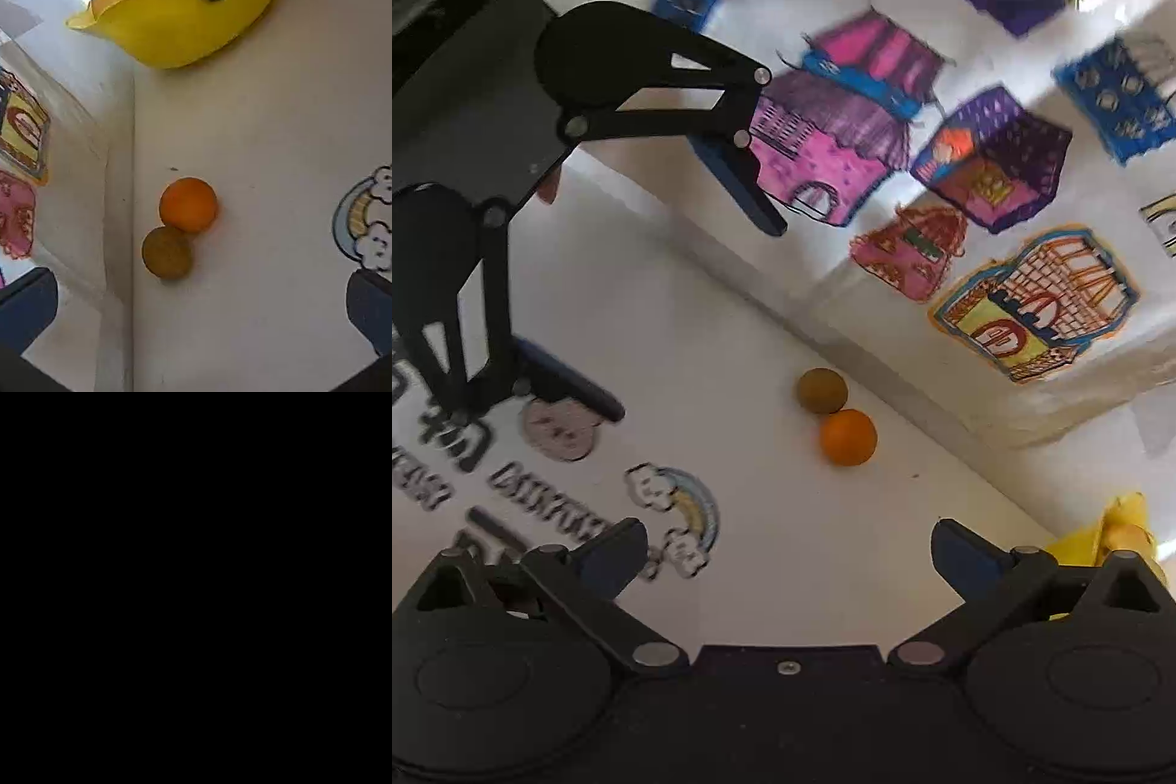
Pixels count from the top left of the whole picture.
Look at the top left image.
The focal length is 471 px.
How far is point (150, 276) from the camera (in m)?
0.26
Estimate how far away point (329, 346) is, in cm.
16.7
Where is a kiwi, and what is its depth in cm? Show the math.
Location: (167, 253)
Opposite edges: (167, 225), (167, 281)
Span in the image = 281 - 225 = 56 px
Real span: about 3.0 cm
Distance from the camera = focal length * real span / span in the image = 471 * 3.0 / 56 = 25.2 cm
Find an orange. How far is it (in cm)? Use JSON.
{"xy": [189, 202], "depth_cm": 25.8}
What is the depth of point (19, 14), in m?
0.36
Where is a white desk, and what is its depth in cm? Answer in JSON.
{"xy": [292, 114], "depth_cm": 28.6}
